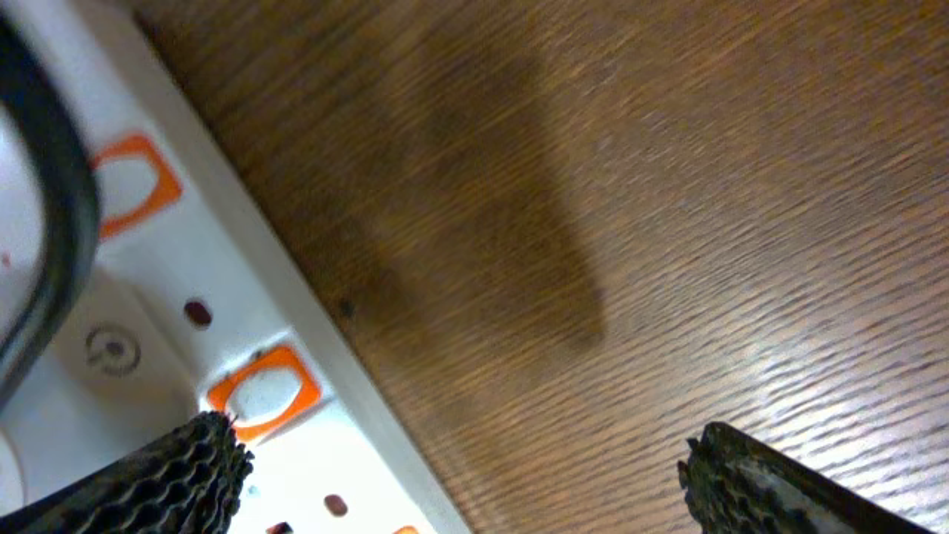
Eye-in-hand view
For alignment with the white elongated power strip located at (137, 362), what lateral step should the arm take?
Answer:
The horizontal offset in the image from the tool tip to the white elongated power strip located at (137, 362) is 6.5 cm left.
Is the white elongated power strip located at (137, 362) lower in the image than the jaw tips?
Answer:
No.
